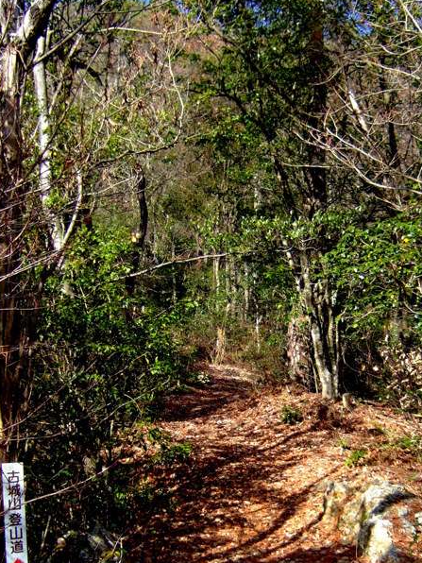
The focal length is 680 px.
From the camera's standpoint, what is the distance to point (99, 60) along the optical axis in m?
10.1

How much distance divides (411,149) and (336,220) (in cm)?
185

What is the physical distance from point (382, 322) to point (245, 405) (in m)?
3.30

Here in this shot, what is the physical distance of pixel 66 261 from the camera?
20.1ft

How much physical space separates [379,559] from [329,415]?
188 inches

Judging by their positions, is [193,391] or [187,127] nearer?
[187,127]

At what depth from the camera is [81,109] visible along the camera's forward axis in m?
5.60

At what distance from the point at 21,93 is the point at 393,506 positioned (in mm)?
5209

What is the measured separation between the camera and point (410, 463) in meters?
8.30

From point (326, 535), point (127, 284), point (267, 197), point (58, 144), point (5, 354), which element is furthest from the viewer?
point (267, 197)

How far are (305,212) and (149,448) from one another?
5.40m

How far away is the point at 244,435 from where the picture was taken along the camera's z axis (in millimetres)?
10964

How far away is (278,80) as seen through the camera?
11.4 metres

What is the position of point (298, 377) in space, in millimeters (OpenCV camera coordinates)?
(1770, 1934, 13510)

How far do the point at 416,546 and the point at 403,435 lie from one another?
271 cm

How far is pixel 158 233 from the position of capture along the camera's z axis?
71.7 feet

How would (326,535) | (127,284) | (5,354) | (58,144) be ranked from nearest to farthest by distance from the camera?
1. (5,354)
2. (58,144)
3. (326,535)
4. (127,284)

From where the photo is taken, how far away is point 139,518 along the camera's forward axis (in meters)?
6.40

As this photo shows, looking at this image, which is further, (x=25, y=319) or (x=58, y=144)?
(x=58, y=144)

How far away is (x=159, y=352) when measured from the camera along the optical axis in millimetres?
6468

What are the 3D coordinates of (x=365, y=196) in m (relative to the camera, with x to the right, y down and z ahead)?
(2.61, -1.40, 11.64)

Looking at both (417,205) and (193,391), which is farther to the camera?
(193,391)

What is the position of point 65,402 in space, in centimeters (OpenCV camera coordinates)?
(-120, 101, 554)
